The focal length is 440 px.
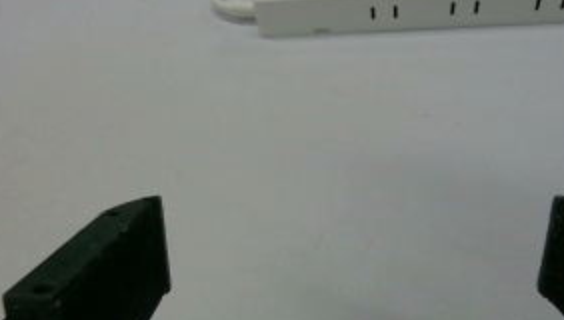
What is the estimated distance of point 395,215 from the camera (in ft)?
0.538

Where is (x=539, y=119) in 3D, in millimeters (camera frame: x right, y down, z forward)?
(113, -18, 184)

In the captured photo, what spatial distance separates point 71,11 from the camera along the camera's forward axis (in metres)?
0.359

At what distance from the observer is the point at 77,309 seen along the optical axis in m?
0.064

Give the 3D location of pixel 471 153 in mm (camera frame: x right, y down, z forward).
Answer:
(80, -3, 178)

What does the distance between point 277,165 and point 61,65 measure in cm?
18.7

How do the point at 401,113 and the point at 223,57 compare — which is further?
the point at 223,57

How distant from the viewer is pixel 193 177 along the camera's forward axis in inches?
7.88

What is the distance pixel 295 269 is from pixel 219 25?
0.197 m

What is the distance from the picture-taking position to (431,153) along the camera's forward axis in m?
0.183

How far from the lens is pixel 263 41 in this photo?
0.273m

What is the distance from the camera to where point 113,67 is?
11.20 inches

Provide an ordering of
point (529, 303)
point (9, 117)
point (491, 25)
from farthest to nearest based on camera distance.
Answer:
point (9, 117)
point (491, 25)
point (529, 303)

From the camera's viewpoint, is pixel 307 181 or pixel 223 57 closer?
pixel 307 181

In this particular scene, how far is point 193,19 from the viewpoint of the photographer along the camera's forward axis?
31.1 centimetres

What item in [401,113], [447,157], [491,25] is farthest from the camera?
[491,25]

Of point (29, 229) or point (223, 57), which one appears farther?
point (223, 57)

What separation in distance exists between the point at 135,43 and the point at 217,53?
0.066 meters

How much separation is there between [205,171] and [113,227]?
12.2cm

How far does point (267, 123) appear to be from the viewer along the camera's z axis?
0.713ft

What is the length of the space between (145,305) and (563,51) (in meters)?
0.228

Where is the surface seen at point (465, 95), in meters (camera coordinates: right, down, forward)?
(0.088, -0.031, 0.204)

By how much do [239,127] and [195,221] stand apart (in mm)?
58
